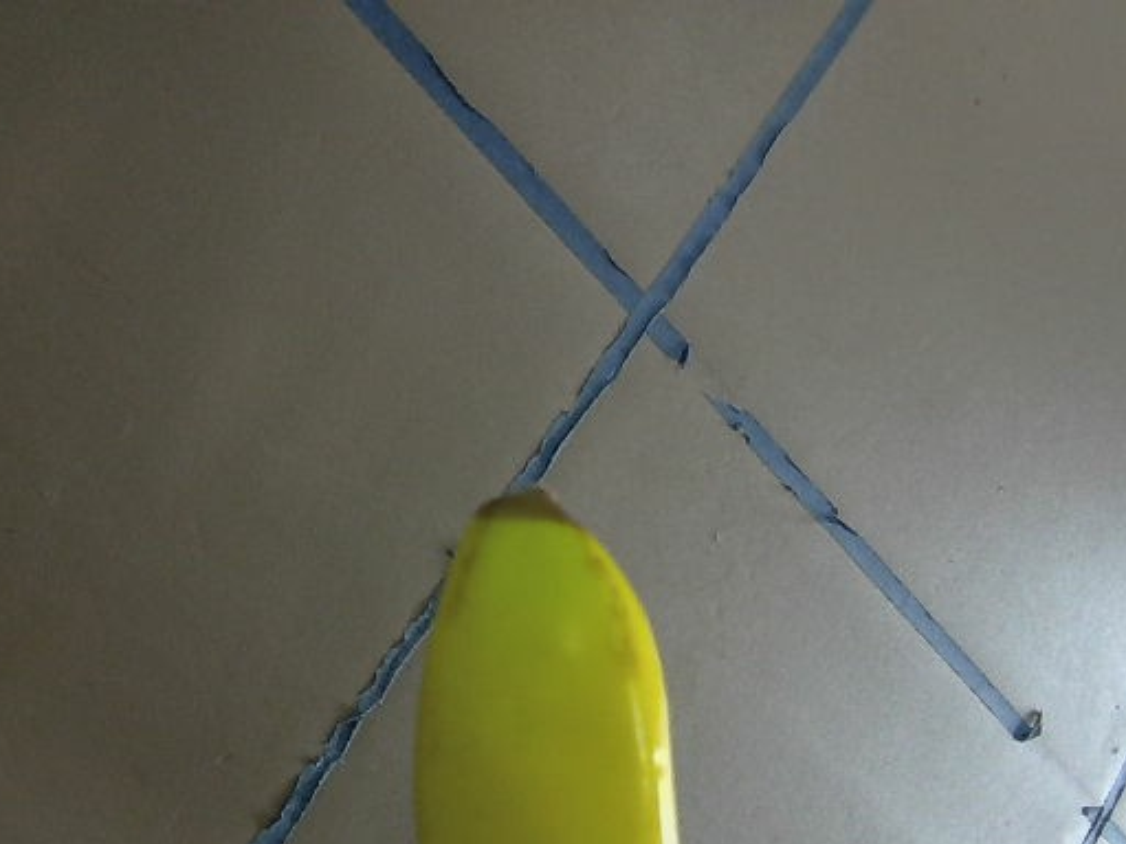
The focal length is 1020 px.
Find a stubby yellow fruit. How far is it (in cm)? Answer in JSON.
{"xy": [544, 779], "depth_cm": 16.3}
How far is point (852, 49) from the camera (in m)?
0.400
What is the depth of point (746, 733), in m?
0.412
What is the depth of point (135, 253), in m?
0.282
